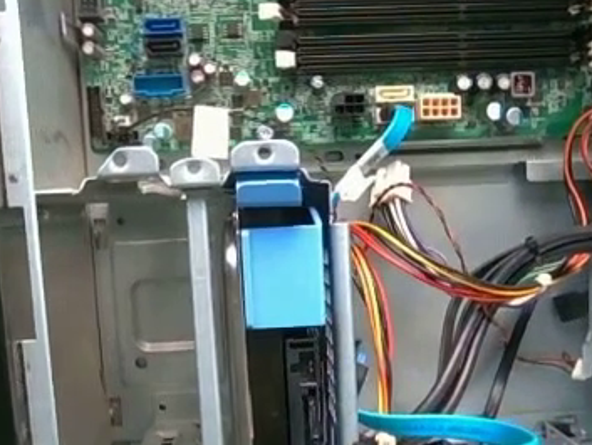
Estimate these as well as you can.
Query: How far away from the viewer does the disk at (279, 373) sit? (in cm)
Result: 18.2 cm
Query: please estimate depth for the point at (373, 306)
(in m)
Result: 0.278 m
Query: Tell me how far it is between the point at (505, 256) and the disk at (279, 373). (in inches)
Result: 5.9 in
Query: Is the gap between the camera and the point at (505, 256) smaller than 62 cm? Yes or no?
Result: Yes
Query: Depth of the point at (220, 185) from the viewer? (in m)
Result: 0.177 m
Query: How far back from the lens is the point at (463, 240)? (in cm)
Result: 34.2 cm
